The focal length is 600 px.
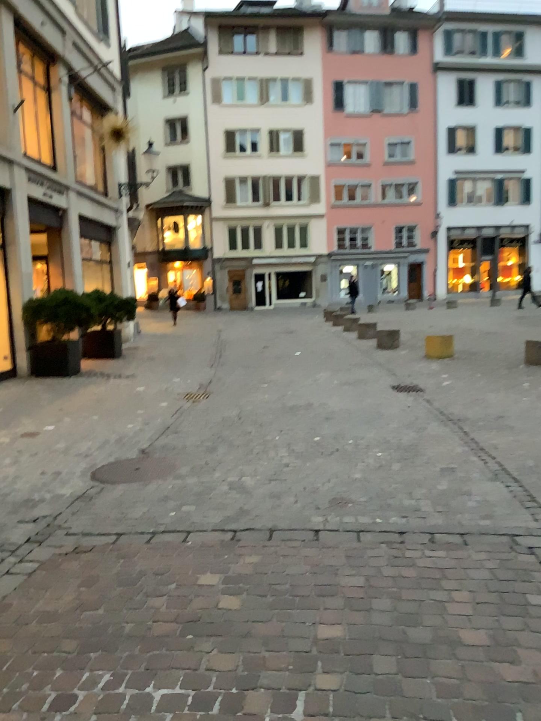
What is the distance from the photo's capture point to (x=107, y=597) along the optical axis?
2.67 meters

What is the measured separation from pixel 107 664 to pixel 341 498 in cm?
189

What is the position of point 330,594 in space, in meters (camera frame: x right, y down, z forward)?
(0.26, 1.05, 2.59)

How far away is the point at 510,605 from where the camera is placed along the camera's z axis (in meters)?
2.46

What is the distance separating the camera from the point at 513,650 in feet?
7.11

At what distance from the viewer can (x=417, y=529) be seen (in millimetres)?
3238

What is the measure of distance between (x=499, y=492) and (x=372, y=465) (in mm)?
941

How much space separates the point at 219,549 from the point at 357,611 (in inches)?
35.4

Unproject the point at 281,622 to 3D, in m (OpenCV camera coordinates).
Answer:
(0.05, 1.08, 2.38)

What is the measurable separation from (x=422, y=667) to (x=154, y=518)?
1954 millimetres

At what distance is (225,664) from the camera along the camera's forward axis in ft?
6.97

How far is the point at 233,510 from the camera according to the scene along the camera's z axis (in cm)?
365

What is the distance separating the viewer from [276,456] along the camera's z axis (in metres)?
4.75

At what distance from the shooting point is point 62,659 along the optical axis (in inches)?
88.0

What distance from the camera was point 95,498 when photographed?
4012mm

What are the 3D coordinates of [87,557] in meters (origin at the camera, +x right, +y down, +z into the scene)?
(-0.94, 1.06, 3.09)
